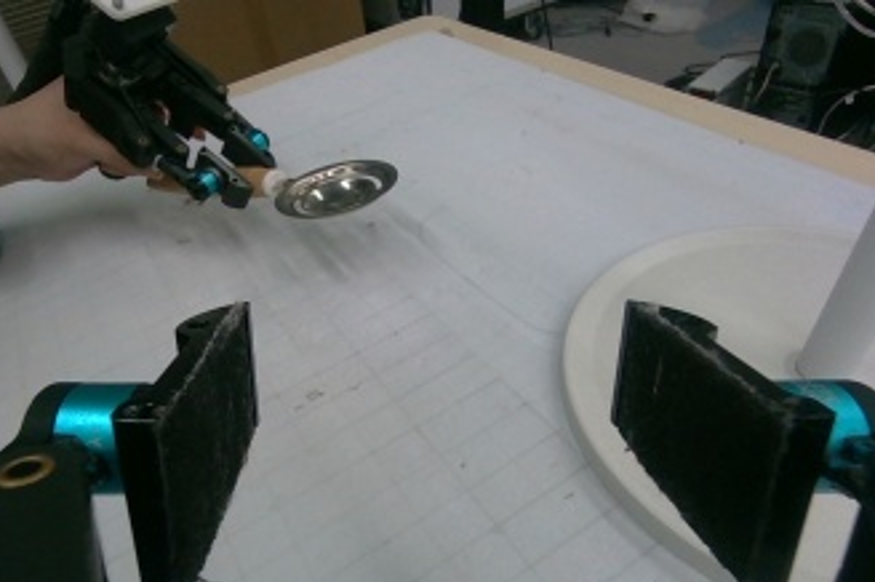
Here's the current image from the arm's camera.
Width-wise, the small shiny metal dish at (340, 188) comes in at 2.9 cm.
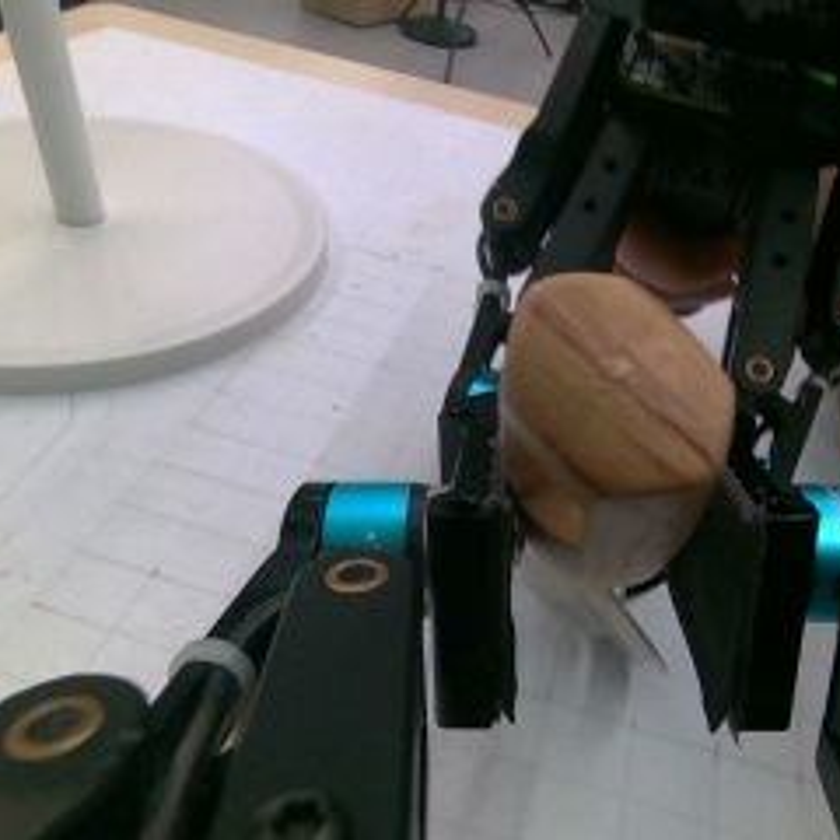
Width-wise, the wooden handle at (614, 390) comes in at 2.9 cm.
